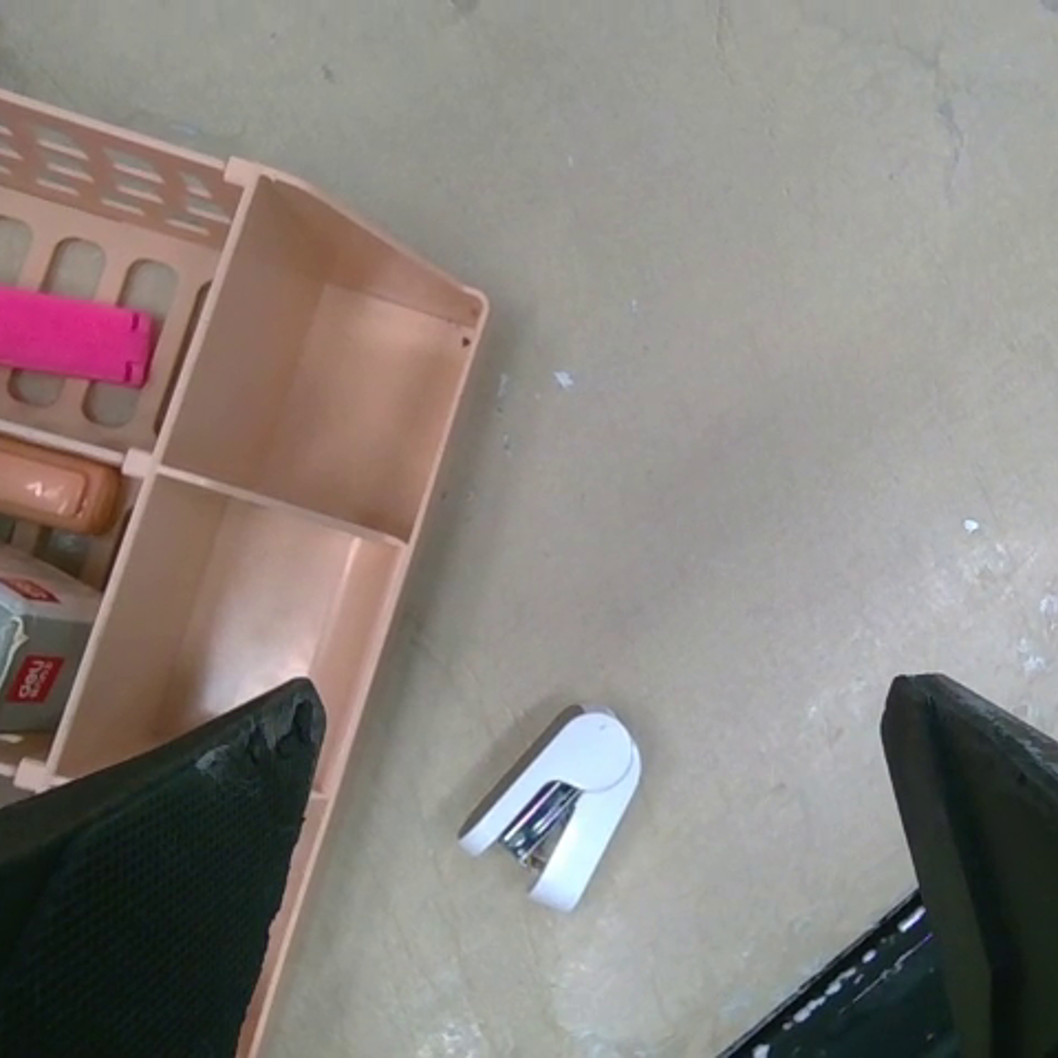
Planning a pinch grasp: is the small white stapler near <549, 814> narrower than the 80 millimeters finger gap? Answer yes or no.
Yes
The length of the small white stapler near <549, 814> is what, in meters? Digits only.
0.056
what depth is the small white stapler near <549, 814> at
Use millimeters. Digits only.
311
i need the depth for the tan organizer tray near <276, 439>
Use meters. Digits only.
0.322
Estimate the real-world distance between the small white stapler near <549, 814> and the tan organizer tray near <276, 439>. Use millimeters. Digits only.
157
